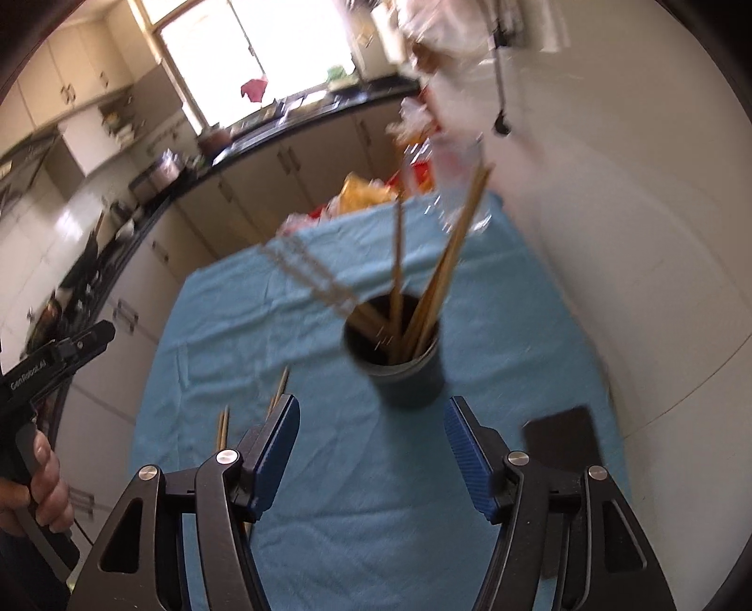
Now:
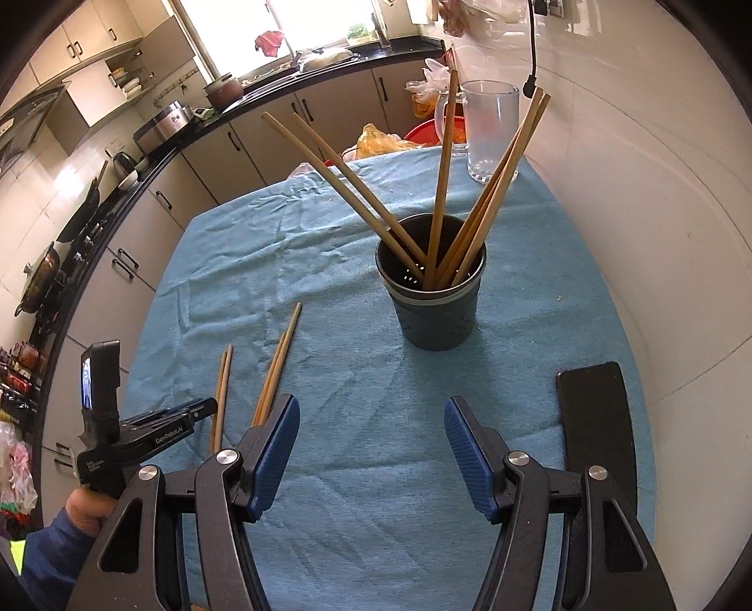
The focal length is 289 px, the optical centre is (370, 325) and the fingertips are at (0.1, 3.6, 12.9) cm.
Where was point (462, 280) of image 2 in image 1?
[422, 352]
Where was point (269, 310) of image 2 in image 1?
[260, 374]
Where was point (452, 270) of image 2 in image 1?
[413, 342]
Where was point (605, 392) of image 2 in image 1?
[574, 435]
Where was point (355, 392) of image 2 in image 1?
[338, 449]
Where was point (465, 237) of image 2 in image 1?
[421, 313]
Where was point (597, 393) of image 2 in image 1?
[566, 437]
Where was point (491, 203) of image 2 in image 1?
[442, 278]
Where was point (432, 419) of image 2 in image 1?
[405, 471]
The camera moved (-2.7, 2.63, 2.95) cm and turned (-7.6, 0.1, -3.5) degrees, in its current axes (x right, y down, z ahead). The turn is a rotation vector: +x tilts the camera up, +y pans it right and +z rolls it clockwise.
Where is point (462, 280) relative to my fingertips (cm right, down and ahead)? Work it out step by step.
Same point in image 1: (422, 352)
Lens distortion: too large to triangulate
Depth by eye ≈ 21.0 cm
Right of the camera ≈ 7.0 cm
Down from the camera ≈ -3.4 cm
Offset = (right, down, depth) - fingertips = (7.0, -3.4, 21.0) - (0.1, 3.6, 12.9) = (6.9, -7.0, 8.1) cm
Would the fingertips close on that exact spot? no
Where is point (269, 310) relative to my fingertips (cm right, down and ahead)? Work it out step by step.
Same point in image 1: (260, 374)
Lens distortion: too large to triangulate
Depth by eye ≈ 34.0 cm
Right of the camera ≈ -12.5 cm
Down from the camera ≈ -1.8 cm
Offset = (right, down, depth) - fingertips = (-12.5, -1.8, 34.0) - (0.1, 3.6, 12.9) = (-12.6, -5.4, 21.1) cm
Would the fingertips close on that exact spot? no
